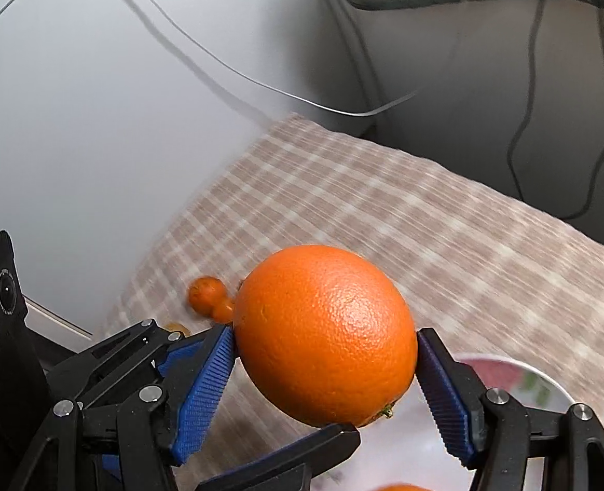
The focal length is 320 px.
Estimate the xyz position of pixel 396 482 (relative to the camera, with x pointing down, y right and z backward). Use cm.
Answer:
(15.4, 5.9, -15.9)

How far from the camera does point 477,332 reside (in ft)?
0.646

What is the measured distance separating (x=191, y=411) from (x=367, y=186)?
0.282 m

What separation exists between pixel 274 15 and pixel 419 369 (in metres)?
0.456

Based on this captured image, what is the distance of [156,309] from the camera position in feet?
1.142

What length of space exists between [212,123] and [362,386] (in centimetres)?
40.2

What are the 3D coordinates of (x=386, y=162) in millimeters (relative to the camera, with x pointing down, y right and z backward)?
(-88, 89, -321)

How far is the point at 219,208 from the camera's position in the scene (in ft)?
1.321

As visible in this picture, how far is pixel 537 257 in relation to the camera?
0.202m

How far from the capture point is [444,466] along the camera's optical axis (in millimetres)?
153

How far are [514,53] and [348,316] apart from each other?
33.9cm

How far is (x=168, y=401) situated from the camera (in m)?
0.071

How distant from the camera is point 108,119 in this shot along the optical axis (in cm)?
31.2

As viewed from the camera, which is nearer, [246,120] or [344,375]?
[344,375]

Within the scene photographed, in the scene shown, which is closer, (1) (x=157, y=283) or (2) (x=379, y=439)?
(2) (x=379, y=439)

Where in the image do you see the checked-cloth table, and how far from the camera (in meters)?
[500, 254], 0.220 meters

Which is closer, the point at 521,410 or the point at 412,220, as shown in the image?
the point at 521,410

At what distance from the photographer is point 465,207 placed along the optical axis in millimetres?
256
